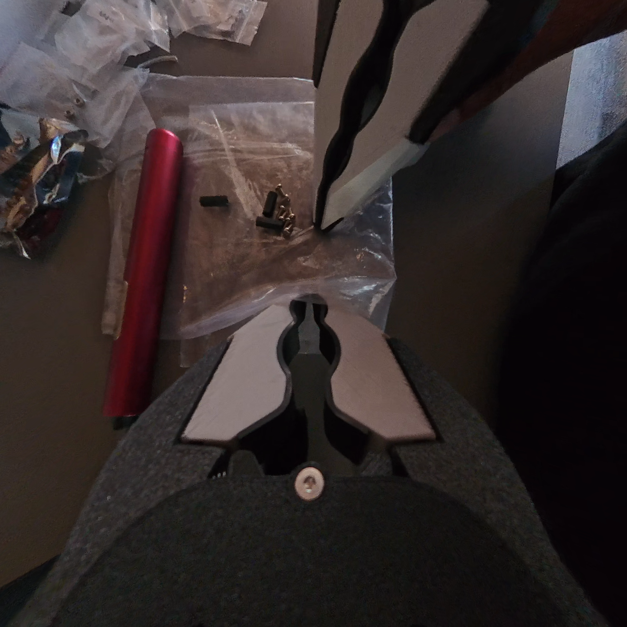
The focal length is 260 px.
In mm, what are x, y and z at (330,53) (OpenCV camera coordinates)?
(8, -118, 119)

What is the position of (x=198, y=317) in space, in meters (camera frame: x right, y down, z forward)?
(-0.066, 0.002, 0.151)

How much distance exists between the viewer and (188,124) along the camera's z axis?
0.574 ft

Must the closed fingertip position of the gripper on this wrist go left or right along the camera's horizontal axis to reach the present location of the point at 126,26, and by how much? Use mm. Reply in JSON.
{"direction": "left", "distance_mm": 122}

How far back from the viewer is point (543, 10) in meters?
0.08

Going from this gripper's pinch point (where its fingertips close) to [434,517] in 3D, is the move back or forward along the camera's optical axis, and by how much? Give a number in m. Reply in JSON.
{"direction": "back", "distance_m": 0.106}

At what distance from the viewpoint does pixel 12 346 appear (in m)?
0.15

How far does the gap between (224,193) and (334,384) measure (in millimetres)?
146

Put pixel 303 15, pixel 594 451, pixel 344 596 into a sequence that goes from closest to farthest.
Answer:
pixel 344 596 → pixel 594 451 → pixel 303 15

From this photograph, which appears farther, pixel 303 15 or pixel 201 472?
pixel 303 15

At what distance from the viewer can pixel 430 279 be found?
15.7cm

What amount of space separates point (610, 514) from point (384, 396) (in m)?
0.12

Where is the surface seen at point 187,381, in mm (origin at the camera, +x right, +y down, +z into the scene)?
(-37, 20, 78)

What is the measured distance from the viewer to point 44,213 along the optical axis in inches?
6.04

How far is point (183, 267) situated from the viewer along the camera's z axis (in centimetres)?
15.7

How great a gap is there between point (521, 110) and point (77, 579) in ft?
0.95

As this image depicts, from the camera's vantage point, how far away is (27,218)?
148 mm

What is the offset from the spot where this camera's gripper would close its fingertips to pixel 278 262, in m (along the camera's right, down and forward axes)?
(-0.021, -0.016, 0.005)

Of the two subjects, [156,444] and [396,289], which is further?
[396,289]

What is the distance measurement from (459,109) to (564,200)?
94mm

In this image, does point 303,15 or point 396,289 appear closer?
point 396,289

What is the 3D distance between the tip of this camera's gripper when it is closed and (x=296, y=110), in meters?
0.13

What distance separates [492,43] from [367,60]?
0.05 metres

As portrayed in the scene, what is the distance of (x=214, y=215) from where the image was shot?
163 mm

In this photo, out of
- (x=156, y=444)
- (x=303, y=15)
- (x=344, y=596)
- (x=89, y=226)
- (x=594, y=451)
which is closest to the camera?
(x=344, y=596)

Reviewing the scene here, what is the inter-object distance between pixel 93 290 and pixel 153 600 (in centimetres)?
16.7

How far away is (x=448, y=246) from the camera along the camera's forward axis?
16.1cm
